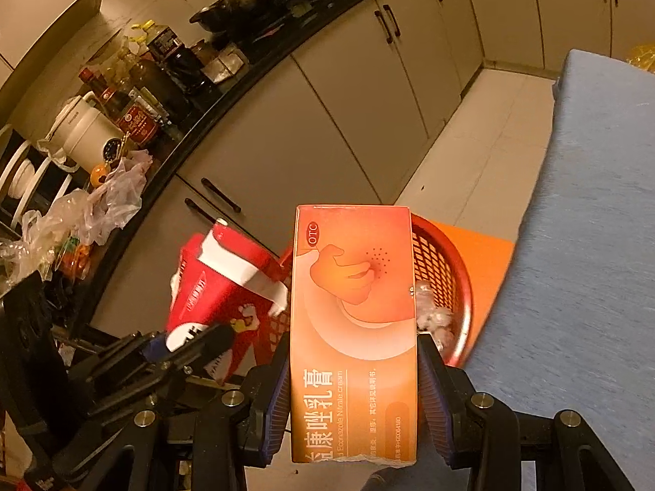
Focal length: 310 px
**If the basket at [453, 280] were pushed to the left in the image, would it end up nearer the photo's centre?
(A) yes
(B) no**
(A) yes

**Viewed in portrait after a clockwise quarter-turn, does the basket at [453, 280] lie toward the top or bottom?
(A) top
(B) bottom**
(B) bottom

